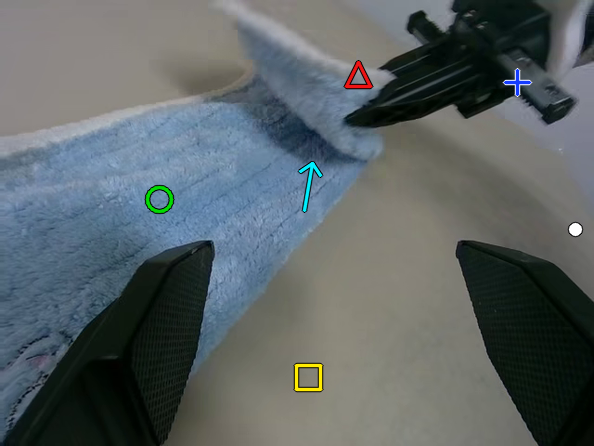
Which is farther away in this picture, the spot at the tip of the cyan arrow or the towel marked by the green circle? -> The spot at the tip of the cyan arrow.
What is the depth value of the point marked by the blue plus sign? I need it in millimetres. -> About 180 millimetres.
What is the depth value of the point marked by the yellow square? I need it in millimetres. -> About 169 millimetres.
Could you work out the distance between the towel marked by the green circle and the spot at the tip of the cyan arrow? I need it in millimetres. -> About 107 millimetres.
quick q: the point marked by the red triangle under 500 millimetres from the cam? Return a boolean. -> True
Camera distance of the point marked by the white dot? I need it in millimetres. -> About 435 millimetres.
